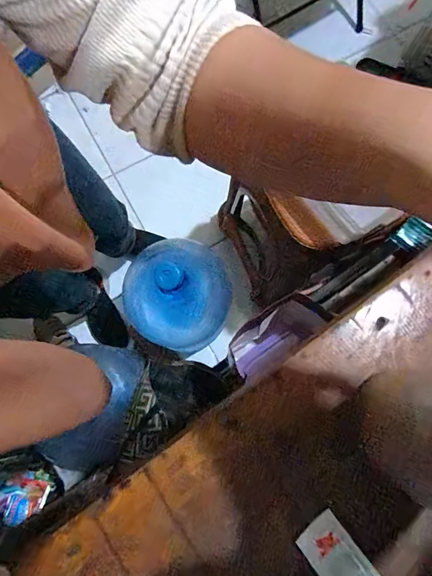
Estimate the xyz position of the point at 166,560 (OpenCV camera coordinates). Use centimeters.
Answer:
(-3.6, 19.7, 26.1)

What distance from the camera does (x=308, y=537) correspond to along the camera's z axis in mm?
263

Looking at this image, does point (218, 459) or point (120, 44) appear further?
point (218, 459)

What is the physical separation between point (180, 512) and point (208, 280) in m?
0.752

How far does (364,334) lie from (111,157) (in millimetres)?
1250

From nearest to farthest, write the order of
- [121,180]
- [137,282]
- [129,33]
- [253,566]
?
[129,33]
[253,566]
[137,282]
[121,180]

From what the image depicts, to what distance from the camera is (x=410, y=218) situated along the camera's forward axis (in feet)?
2.372

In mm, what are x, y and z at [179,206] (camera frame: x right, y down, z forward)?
(-134, -297, 1343)

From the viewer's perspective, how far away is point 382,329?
0.303 meters

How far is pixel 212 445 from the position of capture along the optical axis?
0.286 m

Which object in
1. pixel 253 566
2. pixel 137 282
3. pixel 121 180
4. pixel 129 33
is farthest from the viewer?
pixel 121 180

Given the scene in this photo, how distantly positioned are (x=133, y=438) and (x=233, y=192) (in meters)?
0.703

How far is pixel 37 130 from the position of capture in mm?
273

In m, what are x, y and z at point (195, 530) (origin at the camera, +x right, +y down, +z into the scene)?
(-0.015, 0.180, 0.268)

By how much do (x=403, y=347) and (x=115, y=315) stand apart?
0.958 meters

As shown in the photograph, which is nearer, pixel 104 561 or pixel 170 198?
pixel 104 561

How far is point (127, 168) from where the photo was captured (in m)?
1.337

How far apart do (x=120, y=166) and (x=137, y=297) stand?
58.4cm

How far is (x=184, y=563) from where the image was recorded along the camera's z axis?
0.859ft

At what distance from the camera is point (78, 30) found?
19.6 cm

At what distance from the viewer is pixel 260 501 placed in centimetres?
27.4

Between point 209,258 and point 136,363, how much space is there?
13.02 inches

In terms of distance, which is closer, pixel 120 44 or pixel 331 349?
pixel 120 44
